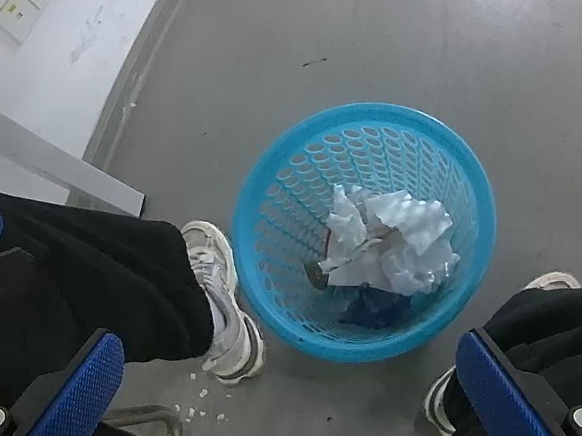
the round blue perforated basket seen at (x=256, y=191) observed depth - 46.6 centimeters
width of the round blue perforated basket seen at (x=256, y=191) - 26.9 centimeters
